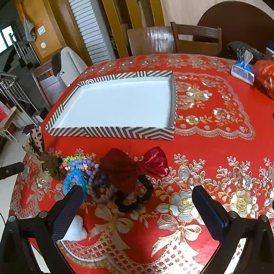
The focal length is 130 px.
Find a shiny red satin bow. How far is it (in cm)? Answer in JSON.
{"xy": [155, 160], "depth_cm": 20.3}
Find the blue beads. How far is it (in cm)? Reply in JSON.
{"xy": [75, 179], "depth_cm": 22.7}
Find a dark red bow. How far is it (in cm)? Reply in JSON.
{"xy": [121, 168], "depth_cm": 19.2}
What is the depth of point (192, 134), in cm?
23.6
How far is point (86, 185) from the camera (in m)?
0.20
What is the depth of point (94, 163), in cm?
23.9
